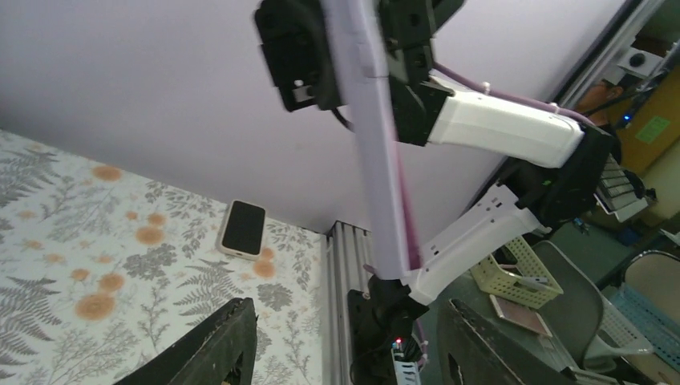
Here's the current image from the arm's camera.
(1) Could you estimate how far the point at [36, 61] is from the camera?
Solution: Roughly 0.604 m
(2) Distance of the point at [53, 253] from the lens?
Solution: Roughly 0.471 m
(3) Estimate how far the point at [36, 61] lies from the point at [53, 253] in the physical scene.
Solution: Roughly 0.369 m
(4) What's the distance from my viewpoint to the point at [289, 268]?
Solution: Roughly 0.647 m
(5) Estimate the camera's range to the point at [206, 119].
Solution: Roughly 0.681 m
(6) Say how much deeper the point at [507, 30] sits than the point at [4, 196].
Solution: Roughly 0.119 m
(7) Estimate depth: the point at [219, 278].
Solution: Roughly 0.559 m
